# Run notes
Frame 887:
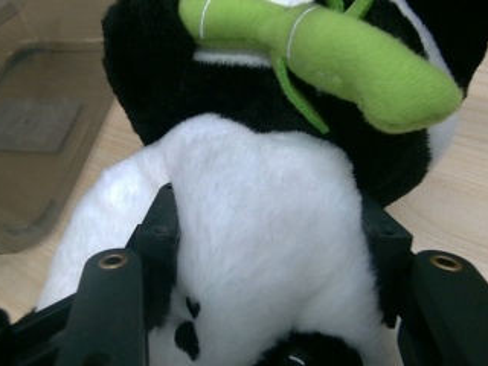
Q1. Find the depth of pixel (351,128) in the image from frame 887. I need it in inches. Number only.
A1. 3.5

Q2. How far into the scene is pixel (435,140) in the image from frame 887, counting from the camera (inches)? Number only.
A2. 3.7

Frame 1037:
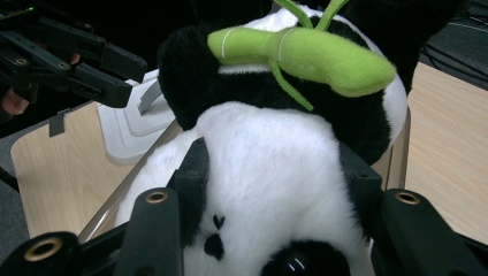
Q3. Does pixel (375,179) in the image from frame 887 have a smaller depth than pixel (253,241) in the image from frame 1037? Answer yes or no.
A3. no

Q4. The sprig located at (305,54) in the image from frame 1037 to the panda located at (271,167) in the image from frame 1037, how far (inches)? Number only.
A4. 1.4

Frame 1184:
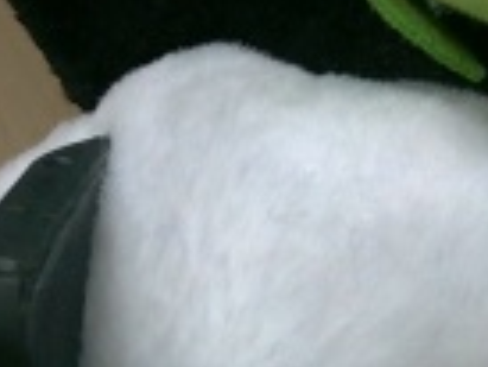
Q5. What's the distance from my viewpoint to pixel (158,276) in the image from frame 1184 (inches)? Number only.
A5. 3.6

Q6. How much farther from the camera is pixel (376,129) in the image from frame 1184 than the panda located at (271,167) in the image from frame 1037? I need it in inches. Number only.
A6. 0.9

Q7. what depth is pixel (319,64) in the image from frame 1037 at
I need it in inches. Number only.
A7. 2.7

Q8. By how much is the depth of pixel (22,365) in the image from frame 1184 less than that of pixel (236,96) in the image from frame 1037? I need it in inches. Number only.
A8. 1.1

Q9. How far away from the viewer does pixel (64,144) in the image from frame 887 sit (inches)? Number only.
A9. 9.0

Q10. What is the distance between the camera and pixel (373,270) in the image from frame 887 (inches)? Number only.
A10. 3.0

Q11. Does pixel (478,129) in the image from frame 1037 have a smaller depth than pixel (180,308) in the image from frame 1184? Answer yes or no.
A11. no

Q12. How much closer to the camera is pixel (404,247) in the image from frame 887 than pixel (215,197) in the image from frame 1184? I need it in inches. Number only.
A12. 1.1

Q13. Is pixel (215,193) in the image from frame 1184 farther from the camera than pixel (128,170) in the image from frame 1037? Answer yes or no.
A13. no

